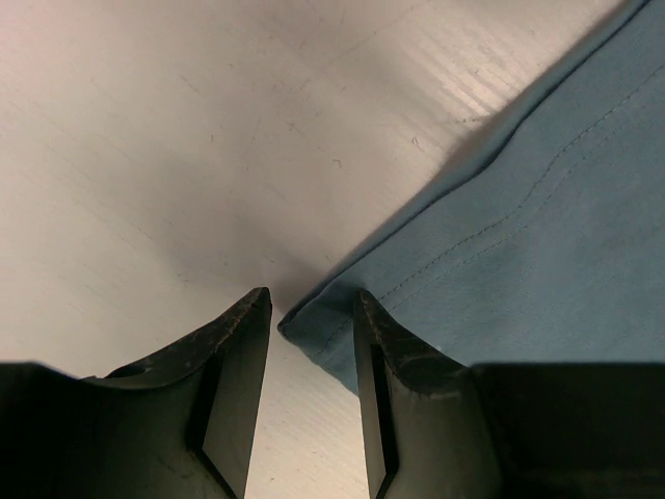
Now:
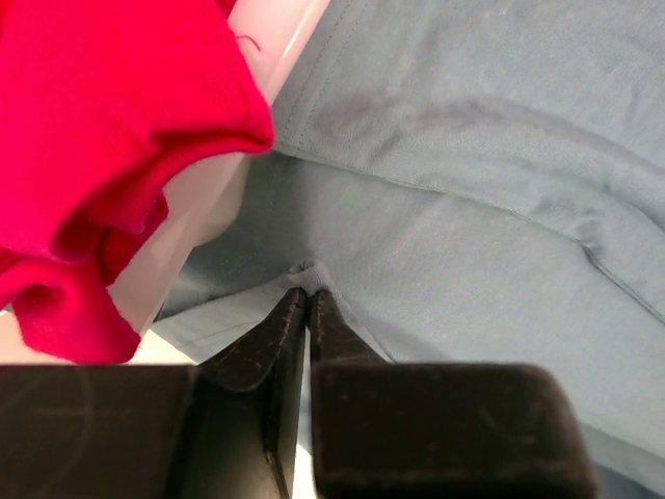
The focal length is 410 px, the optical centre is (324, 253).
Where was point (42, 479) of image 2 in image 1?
on the gripper
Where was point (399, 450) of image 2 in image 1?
on the gripper
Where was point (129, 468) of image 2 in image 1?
on the gripper
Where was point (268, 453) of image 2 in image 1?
on the gripper
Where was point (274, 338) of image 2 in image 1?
on the gripper
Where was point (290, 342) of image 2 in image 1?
on the gripper
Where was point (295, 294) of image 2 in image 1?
on the gripper
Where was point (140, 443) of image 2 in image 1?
on the gripper
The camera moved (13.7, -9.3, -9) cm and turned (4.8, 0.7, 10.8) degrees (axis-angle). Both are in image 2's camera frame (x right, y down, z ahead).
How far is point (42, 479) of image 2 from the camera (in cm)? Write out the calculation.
In image 1: it moves with the camera, so can't triangulate
Estimated depth ≈ 3.0 cm
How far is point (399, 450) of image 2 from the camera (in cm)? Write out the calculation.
In image 1: it moves with the camera, so can't triangulate
Estimated depth ≈ 3.1 cm
